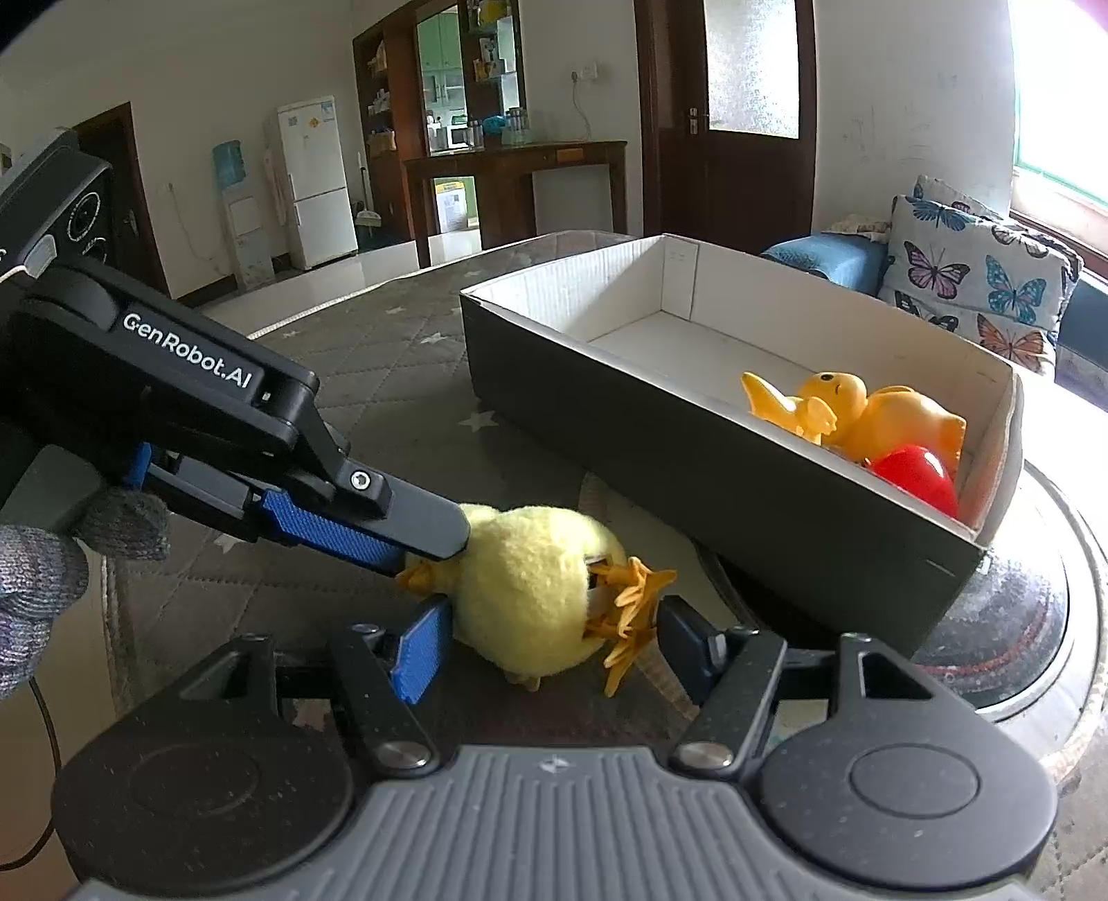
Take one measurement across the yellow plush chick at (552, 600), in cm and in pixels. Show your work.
Real span ≈ 5.6 cm
Edges: (467, 544), (636, 656)
Span in pixels = sqrt((636 - 467)^2 + (656 - 544)^2) = 203 px
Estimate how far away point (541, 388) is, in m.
0.249
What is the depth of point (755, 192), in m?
1.902
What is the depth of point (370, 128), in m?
3.529
